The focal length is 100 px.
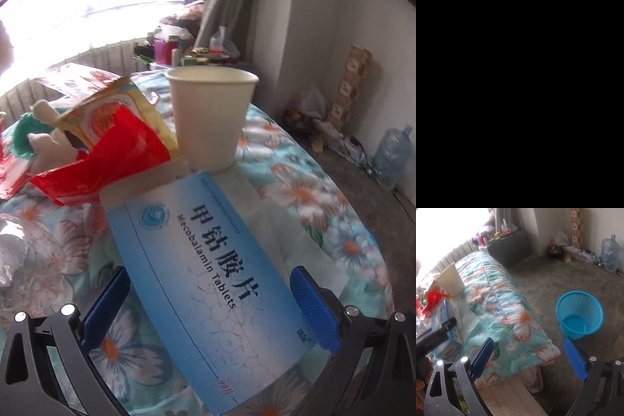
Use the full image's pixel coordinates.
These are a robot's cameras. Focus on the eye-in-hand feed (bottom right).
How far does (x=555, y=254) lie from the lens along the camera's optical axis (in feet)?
3.374

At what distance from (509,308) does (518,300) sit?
2.6cm

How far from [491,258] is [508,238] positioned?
0.877 m

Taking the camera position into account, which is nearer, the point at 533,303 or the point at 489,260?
the point at 489,260

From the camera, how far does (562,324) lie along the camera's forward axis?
413mm

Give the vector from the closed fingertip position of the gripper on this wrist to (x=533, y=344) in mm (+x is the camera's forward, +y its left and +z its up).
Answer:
(23, -7, -13)

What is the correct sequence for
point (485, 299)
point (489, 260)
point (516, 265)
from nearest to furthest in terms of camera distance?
point (485, 299)
point (489, 260)
point (516, 265)

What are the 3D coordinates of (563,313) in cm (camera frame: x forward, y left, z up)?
(58.2, -27.5, -0.6)

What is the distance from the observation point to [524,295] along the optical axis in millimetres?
876

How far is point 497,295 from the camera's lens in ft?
0.675

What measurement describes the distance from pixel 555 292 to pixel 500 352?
77.6 centimetres

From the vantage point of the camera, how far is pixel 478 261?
331 mm

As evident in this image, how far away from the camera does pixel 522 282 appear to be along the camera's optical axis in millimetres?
978

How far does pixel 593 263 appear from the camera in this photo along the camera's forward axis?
0.864m

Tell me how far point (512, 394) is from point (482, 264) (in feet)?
1.275

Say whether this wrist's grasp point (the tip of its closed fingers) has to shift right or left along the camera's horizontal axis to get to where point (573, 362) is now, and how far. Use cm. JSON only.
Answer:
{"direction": "right", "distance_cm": 3.5}

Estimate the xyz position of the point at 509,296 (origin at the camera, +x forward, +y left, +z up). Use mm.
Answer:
(201, 22, 32)

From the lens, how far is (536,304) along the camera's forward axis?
79.0 centimetres

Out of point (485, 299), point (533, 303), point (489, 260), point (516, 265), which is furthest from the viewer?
point (516, 265)

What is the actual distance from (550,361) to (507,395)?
128 mm

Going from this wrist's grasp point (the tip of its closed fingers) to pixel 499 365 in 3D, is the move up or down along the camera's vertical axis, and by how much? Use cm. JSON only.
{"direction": "down", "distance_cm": 4.8}

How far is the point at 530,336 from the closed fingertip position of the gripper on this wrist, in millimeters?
26

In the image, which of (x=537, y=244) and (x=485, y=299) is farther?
(x=537, y=244)

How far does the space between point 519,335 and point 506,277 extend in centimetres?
17.3

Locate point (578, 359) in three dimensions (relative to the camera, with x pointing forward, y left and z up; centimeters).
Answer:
(6.6, -4.9, -4.1)

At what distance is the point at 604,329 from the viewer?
50.7cm
